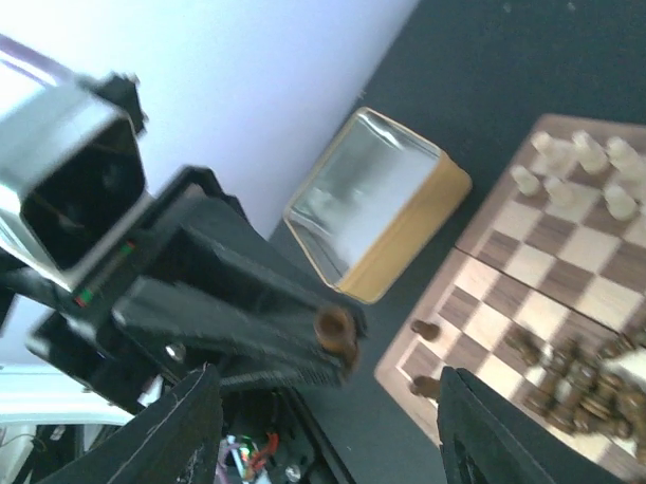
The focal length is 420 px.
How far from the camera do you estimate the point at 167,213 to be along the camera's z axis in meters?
0.178

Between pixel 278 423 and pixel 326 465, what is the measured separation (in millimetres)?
80

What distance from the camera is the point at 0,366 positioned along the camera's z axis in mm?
385

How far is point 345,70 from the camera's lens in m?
0.709

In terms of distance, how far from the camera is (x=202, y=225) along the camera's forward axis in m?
0.162

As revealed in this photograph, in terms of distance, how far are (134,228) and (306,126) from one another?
0.582 meters

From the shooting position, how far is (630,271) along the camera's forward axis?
27.5cm

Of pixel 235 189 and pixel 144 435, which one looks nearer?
pixel 144 435

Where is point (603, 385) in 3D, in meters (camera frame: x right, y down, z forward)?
(0.171, 0.087, 0.251)

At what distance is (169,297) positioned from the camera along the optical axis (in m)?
0.144

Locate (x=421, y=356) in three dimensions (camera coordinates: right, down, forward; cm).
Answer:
(8.6, 10.1, 36.3)

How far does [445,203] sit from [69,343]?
1.184ft

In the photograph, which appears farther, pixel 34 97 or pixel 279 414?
pixel 279 414

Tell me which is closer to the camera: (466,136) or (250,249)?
(250,249)

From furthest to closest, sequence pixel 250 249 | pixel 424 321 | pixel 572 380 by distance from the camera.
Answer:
pixel 424 321 > pixel 572 380 > pixel 250 249

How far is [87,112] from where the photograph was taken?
115 mm

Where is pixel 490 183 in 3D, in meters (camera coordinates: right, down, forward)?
(0.166, -0.058, 0.414)

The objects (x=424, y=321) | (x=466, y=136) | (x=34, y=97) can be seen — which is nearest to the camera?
(x=34, y=97)

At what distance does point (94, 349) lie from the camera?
0.145m

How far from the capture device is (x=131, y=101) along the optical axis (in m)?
0.129

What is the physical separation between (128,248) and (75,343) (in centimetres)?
3.9

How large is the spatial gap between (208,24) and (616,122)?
52.1cm

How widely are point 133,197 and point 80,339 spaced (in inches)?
2.12
